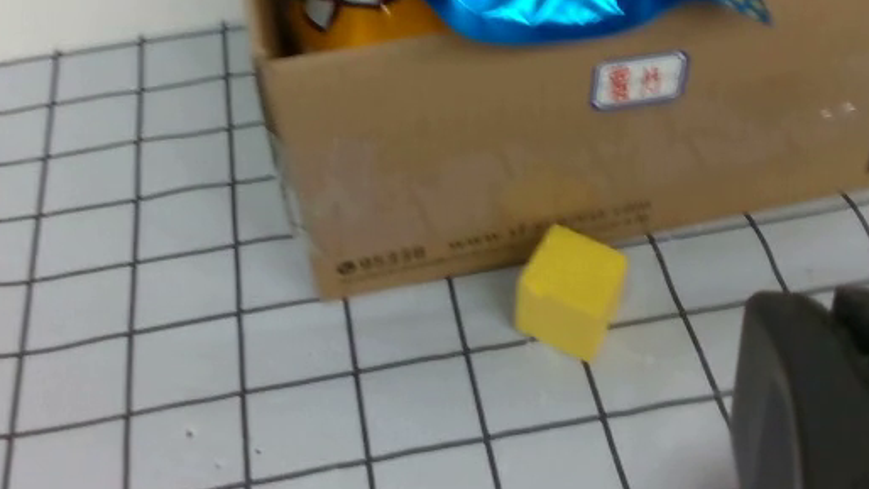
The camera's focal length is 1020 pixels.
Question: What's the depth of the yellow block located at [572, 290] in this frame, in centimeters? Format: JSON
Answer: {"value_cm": 42.5}

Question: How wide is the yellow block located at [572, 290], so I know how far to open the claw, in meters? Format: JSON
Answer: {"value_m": 0.043}

